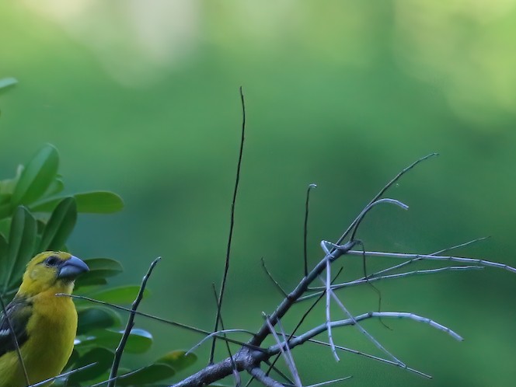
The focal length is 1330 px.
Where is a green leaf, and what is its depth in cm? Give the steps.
Pixel: (86, 202)
Endpoints: (32, 206), (121, 201)
Size in the image = √((121 - 32)² + (206 - 201)²) = 89 px
Actual size ≈ 6.0 cm
Distance = focal length · actual size / size in the image = 1330 · 6.0 / 89 = 89.7 cm
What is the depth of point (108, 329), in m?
0.91
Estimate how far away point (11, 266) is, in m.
0.85
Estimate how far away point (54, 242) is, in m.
0.85
